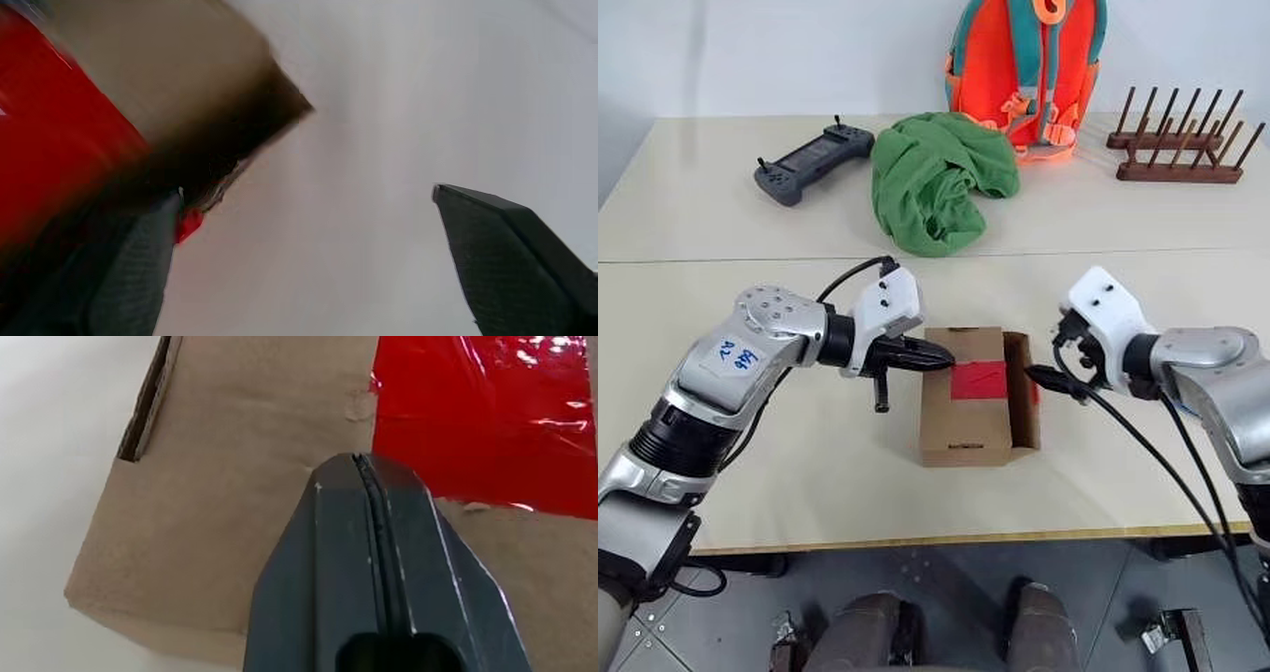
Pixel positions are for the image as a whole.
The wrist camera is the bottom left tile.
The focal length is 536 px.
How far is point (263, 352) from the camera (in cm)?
11.5
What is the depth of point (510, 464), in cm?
10.3
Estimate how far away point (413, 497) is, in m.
0.07
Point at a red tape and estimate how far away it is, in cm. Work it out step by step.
Position in the image: (483, 409)
Edge pixels: (371, 376), (593, 406)
Size in the image = √((593 − 371)² + (406 − 376)²) = 224 px
Real size ≈ 4.7 cm
Depth = focal length × real size ÷ size in the image = 536 × 4.7 ÷ 224 = 11.2 cm
